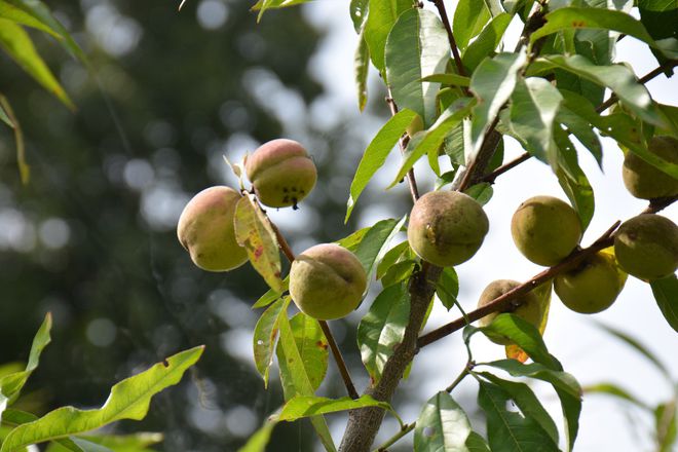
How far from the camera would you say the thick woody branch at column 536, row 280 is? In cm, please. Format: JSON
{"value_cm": 87.2}
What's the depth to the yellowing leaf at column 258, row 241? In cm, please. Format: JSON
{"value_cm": 76.4}
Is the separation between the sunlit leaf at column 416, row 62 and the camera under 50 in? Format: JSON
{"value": true}
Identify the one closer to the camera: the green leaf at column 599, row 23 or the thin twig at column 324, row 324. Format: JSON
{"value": "green leaf"}
